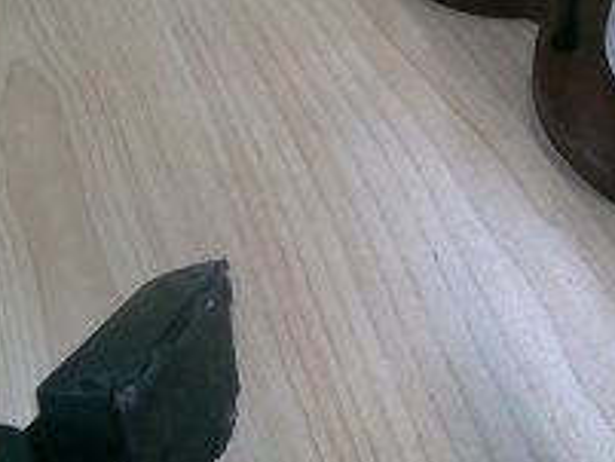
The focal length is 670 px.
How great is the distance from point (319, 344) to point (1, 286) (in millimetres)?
96

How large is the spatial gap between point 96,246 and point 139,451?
0.475 feet

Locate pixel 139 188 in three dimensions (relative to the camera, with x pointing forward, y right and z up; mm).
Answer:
(214, -50, 13)

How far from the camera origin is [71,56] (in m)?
0.251

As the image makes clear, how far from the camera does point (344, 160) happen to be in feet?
0.666

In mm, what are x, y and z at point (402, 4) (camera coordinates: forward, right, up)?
(233, 34, 79)

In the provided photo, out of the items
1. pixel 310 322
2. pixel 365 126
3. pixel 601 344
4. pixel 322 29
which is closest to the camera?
pixel 601 344

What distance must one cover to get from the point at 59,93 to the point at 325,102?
0.303 feet

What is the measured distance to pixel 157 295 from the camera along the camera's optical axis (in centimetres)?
9.0

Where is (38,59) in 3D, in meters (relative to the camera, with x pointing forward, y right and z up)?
(0.254, -0.093, 0.060)

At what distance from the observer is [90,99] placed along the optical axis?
23.8 centimetres

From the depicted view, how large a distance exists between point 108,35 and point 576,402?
0.660 ft

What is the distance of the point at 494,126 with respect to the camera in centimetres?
19.8

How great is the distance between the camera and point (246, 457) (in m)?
0.163

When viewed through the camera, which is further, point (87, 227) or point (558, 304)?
point (87, 227)

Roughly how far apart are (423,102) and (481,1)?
0.042 metres

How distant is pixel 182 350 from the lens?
0.080 metres

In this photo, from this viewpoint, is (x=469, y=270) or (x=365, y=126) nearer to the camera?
(x=469, y=270)

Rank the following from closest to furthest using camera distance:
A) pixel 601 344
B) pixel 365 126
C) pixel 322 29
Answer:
pixel 601 344 < pixel 365 126 < pixel 322 29

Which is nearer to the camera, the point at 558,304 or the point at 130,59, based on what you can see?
the point at 558,304

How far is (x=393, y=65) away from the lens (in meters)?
0.219

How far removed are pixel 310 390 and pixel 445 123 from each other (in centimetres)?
9.1

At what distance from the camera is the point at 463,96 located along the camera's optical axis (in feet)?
0.678
